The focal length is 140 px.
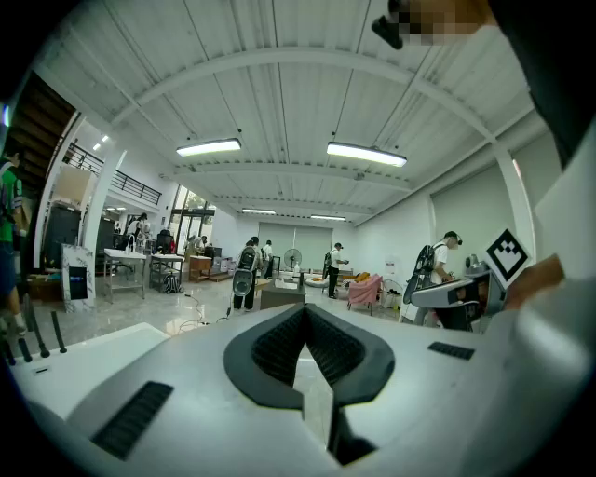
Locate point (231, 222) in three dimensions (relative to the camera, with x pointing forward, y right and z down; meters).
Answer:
(4.959, -2.674, -0.583)

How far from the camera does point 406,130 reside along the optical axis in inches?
53.46

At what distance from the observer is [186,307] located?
192.2cm

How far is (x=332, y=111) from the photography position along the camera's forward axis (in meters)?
1.355

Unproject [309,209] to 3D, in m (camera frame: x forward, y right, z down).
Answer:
(4.399, 0.241, -0.907)

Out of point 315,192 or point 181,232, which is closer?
point 315,192

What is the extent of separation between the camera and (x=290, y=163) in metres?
2.519

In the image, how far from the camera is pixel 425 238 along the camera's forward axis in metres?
2.401

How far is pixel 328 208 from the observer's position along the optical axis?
4334 millimetres

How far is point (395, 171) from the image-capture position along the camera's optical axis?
2312 mm

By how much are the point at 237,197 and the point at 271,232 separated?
5.450 feet

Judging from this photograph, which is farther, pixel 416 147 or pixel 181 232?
pixel 181 232

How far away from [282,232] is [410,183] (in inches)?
156.57

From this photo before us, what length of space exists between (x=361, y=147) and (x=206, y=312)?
3.503 m

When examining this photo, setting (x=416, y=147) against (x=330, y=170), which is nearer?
(x=416, y=147)

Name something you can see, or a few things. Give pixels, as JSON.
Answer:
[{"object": "black fittings", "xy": [43, 348]}]

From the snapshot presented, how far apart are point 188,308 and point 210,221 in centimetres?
383.9

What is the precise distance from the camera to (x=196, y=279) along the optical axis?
3626 mm
